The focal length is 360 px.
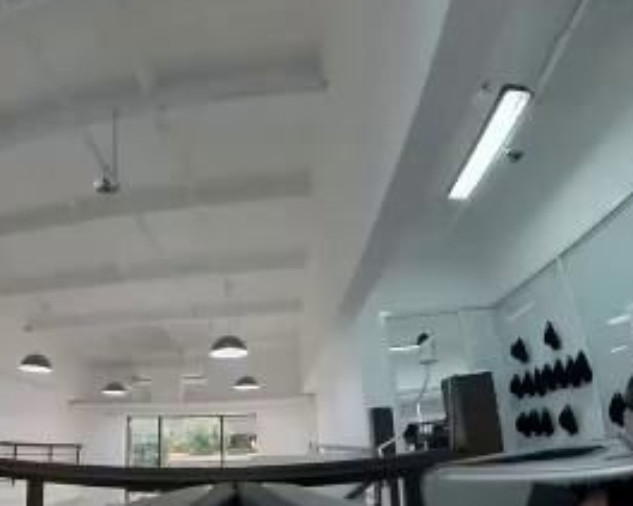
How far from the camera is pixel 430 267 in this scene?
4422 millimetres

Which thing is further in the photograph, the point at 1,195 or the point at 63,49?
the point at 1,195

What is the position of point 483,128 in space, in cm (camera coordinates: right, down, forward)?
(123.0, -92.4, 262.8)

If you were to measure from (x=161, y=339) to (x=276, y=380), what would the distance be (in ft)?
7.512

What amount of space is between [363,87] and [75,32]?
6.611 ft

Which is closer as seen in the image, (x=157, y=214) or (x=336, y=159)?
(x=336, y=159)

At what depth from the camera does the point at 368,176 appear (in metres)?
2.140

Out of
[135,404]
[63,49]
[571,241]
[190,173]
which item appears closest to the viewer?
[63,49]

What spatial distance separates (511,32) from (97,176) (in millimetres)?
3854

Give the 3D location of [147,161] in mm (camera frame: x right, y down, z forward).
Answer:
(-1667, -971, 3398)

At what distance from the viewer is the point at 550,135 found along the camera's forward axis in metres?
2.764

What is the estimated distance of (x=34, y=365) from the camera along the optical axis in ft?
13.788

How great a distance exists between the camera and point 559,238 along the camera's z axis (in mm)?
3232

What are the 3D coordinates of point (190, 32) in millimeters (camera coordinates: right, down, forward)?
(-838, -1637, 2378)

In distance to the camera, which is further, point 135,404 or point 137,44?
point 135,404

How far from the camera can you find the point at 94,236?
4.137m

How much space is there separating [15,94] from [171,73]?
1327 millimetres

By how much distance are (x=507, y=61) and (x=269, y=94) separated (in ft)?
5.739

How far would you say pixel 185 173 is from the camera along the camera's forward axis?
3637 millimetres

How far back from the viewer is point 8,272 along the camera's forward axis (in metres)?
4.276

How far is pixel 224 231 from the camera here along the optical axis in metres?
4.571

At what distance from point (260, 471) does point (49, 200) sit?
13.356 ft

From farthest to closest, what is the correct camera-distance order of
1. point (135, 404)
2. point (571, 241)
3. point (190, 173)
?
point (135, 404) > point (190, 173) > point (571, 241)
